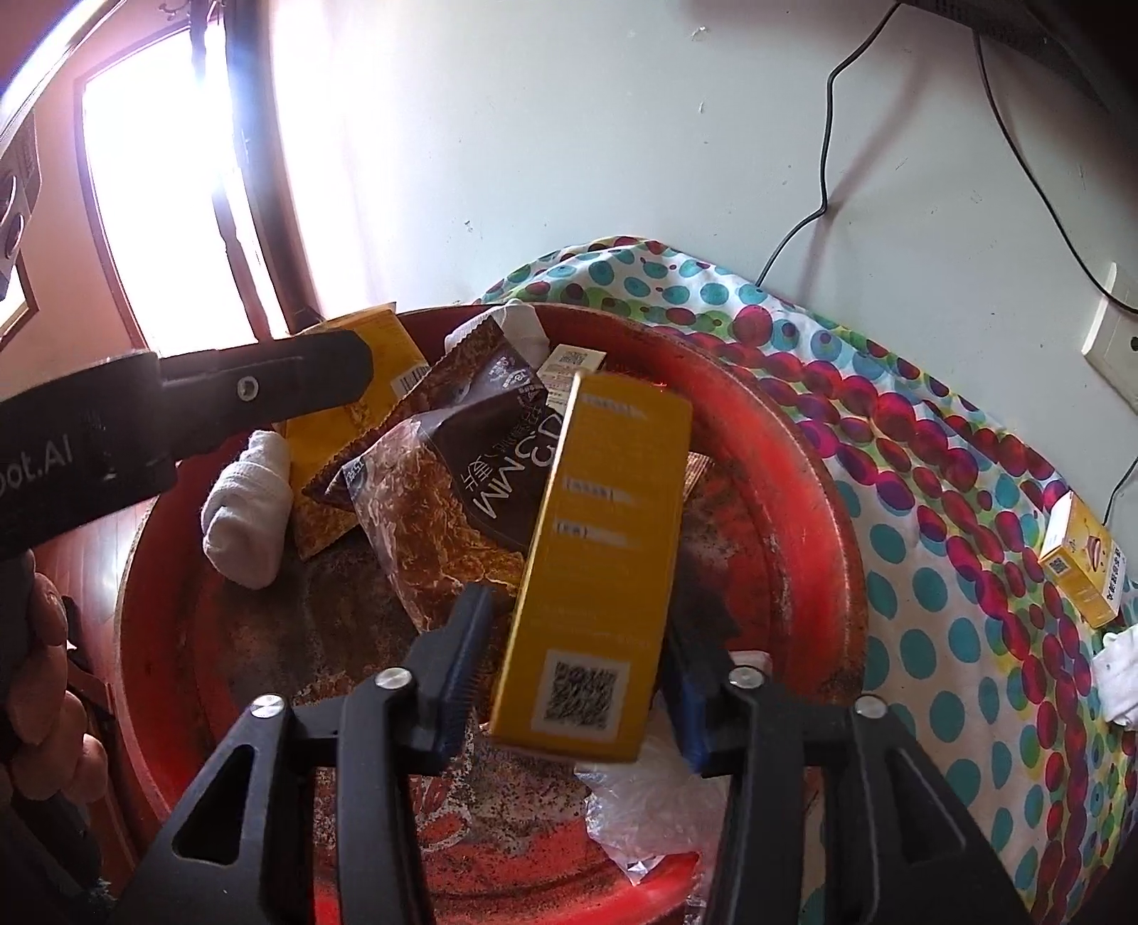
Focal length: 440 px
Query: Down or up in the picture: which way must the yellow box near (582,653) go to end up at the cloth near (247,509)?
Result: up
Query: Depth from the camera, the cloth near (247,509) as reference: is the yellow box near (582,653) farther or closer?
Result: closer
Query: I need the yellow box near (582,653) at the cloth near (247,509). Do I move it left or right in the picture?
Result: left
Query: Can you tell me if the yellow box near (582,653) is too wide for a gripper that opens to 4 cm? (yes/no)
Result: no
